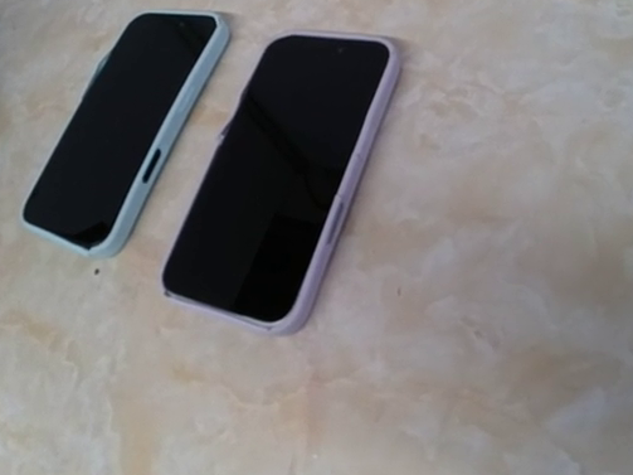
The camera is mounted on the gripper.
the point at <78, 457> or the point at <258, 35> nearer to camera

The point at <78, 457> is closer.

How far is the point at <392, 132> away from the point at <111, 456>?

My estimate is 19.5 centimeters.

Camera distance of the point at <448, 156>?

Somewhere near 27.7 centimeters.

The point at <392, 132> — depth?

The point at <392, 132> sits about 29.2 centimeters away.

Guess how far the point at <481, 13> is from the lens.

The camera is 30.3 centimeters from the point at <481, 13>.

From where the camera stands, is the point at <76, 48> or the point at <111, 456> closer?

The point at <111, 456>.

